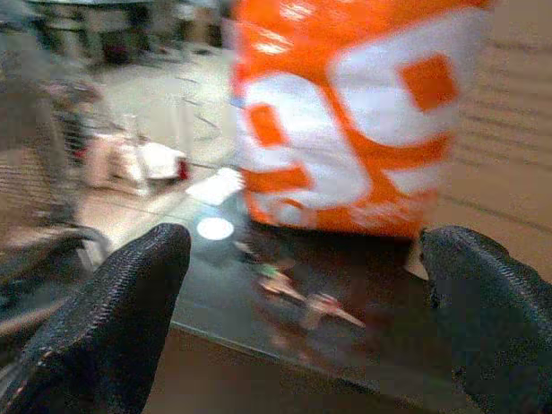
the spot at pixel (137,328)–the spot at pixel (400,194) distance (millimeters): 419
the spot at pixel (508,148) camera distance (millimeters): 326
farther object (the spot at pixel (230,176) | the spot at pixel (534,278)): spot at pixel (230,176)
